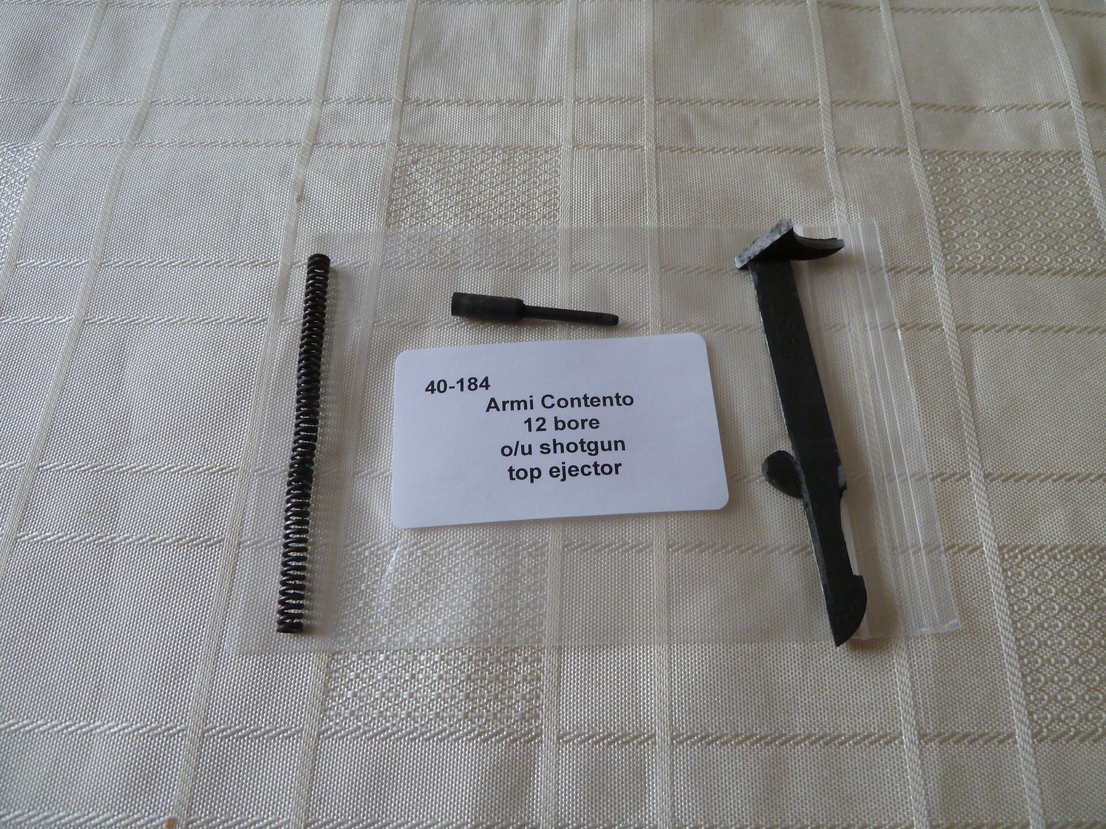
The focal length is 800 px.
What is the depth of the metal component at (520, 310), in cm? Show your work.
Edge pixels: (451, 304), (617, 321)
Actual size ≈ 3.5 cm
Size in the image = √((617 - 451)² + (321 - 304)²) = 167 px
Depth = focal length × actual size / size in the image = 800 × 3.5 / 167 = 16.8 cm
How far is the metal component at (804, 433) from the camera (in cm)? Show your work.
Edge pixels: (810, 238), (836, 645)
Actual size ≈ 7.6 cm
Size in the image = √((836 - 810)² + (645 - 238)²) = 408 px
Depth = focal length × actual size / size in the image = 800 × 7.6 / 408 = 14.9 cm
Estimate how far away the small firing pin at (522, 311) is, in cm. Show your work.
Edge pixels: (451, 304), (618, 321)
Actual size ≈ 3.5 cm
Size in the image = √((618 - 451)² + (321 - 304)²) = 168 px
Depth = focal length × actual size / size in the image = 800 × 3.5 / 168 = 16.7 cm
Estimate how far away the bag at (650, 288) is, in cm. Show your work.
Edge pixels: (233, 488), (931, 475)
Actual size ≈ 13.9 cm
Size in the image = √((931 - 233)² + (488 - 475)²) = 698 px
Depth = focal length × actual size / size in the image = 800 × 13.9 / 698 = 15.9 cm
